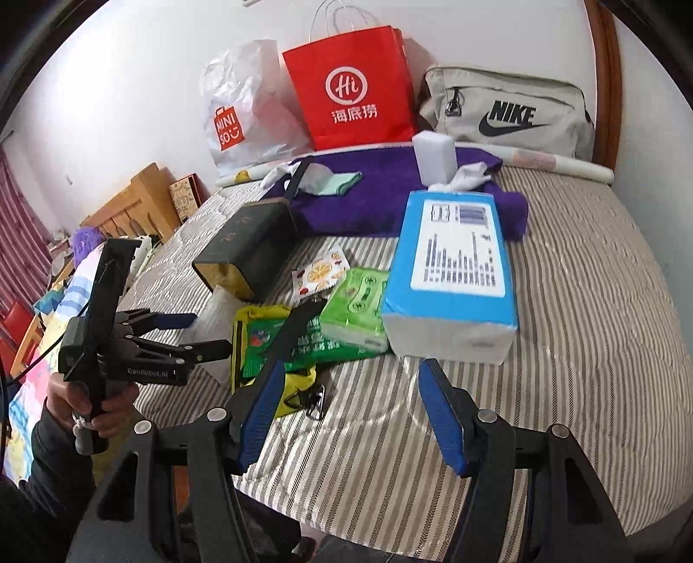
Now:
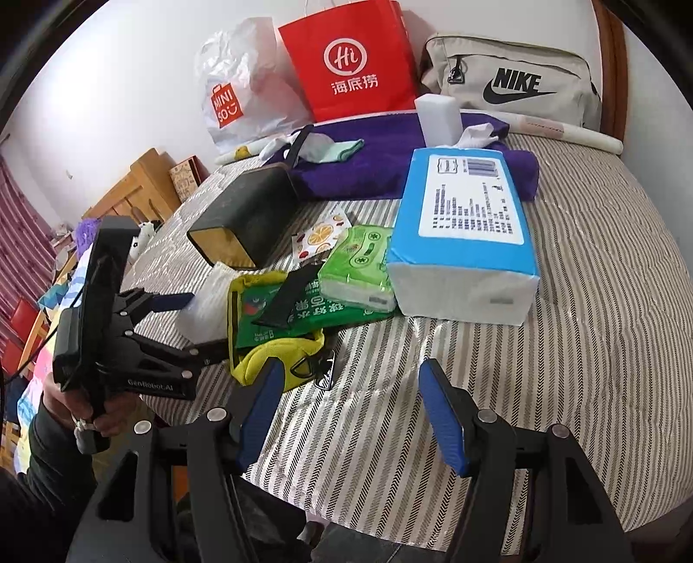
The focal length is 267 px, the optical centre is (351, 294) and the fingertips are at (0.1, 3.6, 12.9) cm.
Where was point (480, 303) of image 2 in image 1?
[465, 346]
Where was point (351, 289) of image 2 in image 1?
[349, 332]
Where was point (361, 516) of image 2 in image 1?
[356, 528]
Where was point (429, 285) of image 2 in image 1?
[418, 331]
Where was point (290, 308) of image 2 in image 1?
[292, 342]
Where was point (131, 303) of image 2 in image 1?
[134, 318]
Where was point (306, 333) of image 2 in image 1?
[301, 368]
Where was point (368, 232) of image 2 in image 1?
[365, 276]
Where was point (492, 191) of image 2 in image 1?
[480, 241]
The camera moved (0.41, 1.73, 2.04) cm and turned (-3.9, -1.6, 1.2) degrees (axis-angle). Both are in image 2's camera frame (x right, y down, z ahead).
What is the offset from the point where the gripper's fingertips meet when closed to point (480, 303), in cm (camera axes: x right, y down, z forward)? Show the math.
In image 1: (465, 346)
Lens distortion: too large to triangulate
Depth by eye ≈ 14.9 cm
Right of the camera ≈ 7.9 cm
Down from the camera ≈ 0.5 cm
Offset = (right, down, depth) − fingertips = (7.9, 0.5, 14.9) − (0.1, 3.6, 12.9) = (7.8, -3.1, 2.0) cm
If I closed now, would that point be between the fingertips? no
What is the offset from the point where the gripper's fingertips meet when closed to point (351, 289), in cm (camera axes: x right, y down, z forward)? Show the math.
In image 1: (349, 332)
Lens distortion: small
With the camera's turn undone = (349, 332) rotated by (3.9, 1.6, -1.2) degrees = (357, 314)
Shift in y = 314 − 289 = 25 px
Pixels from centre = 314 − 294 = 20 px
Depth = (focal length × move down − pixels from centre × move ahead) ÷ shift = (267 × 1.73 − 20 × 2.04) ÷ 25 = (461.91 − 40.8) ÷ 25 = 421.11 ÷ 25 = 16.8 cm
Right of the camera = (x − centre x) × depth ÷ focal length = (351 − 351) × 16.8 ÷ 267 = 0.0 cm
Down from the camera = (y − centre y) × depth ÷ focal length = (289 − 294) × 16.8 ÷ 267 = -0.3 cm
Offset = (right, down, depth) − fingertips = (0.0, -0.3, 16.8) − (0.1, 3.6, 12.9) = (-0.1, -3.9, 3.9) cm
If I closed now, would that point be between the fingertips? no
